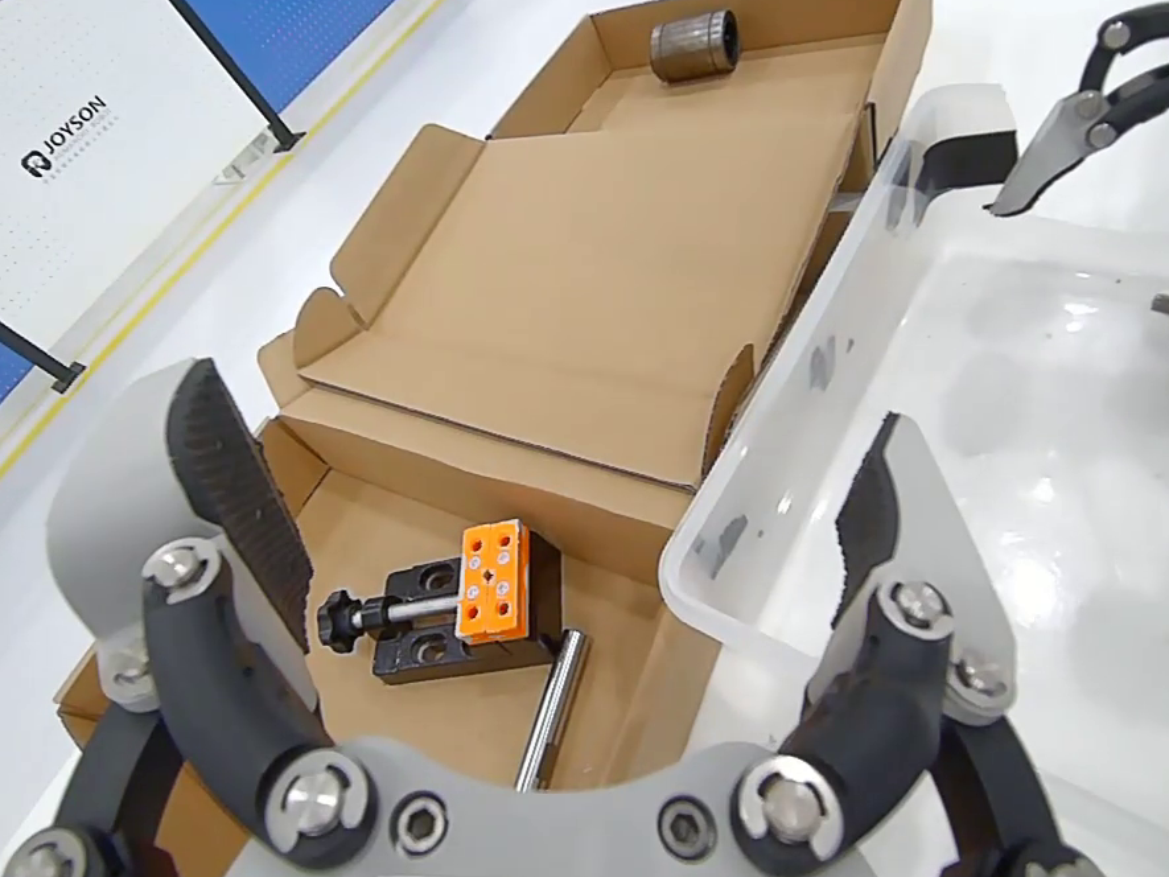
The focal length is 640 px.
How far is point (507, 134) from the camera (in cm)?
57.4
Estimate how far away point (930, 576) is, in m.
0.085
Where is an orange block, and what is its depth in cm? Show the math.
Location: (497, 552)
Endpoints: (492, 523), (492, 641)
Size in the image = 641 - 523 = 118 px
Real size ≈ 5.6 cm
Distance from the camera = focal length × real size / size in the image = 640 × 5.6 / 118 = 30.4 cm
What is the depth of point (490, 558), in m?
0.314
